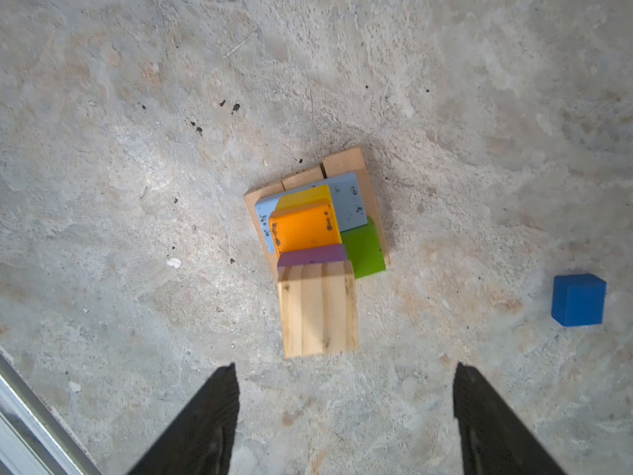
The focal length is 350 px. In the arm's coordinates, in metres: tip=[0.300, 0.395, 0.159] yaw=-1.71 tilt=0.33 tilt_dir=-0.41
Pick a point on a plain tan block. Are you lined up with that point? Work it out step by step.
Plain tan block: pixel (318, 311)
Where the gripper would land: (330, 314)
Offset right in the picture ≈ -0.005 m
Offset up in the picture ≈ 0.001 m
Picture right, in the arm's axes = (cos(yaw), sin(yaw)) = (cos(-1.71), sin(-1.71)) = (-0.139, -0.990)
Picture up, in the arm's axes = (-sin(yaw), cos(yaw)) = (0.990, -0.139)
Move = offset right × picture right + offset up × picture up = -0.005 × (-0.139, -0.990) + 0.001 × (0.990, -0.139) = (0.002, 0.005) m
Goal = tip + move = (0.300, 0.395) + (0.002, 0.005) = (0.302, 0.400) m
Length of the move = √(0.002² + 0.005²) = 0.005 m
Lined up (within 0.02 m)? 0.005 < 0.02, so yes
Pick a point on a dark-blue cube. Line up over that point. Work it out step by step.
Dark-blue cube: pixel (579, 300)
Where the gripper would land: (330, 314)
Offset right in the picture ≈ 0.179 m
Offset up in the picture ≈ -0.045 m (as if seen from straight overhead; perspective puts the point's pixel above the landing spot)
Picture right, in the arm's axes = (cos(yaw), sin(yaw)) = (cos(-1.71), sin(-1.71)) = (-0.139, -0.990)
Picture up, in the arm's axes = (-sin(yaw), cos(yaw)) = (0.990, -0.139)
Move = offset right × picture right + offset up × picture up = 0.179 × (-0.139, -0.990) + (-0.045) × (0.990, -0.139) = (-0.069, -0.171) m
Goal = tip + move = (0.300, 0.395) + (-0.069, -0.171) = (0.231, 0.224) m
Length of the move = √((-0.069)² + (-0.171)²) = 0.184 m
Lined up to begin with (within 0.02 m)? 0.184 ≥ 0.02, so no
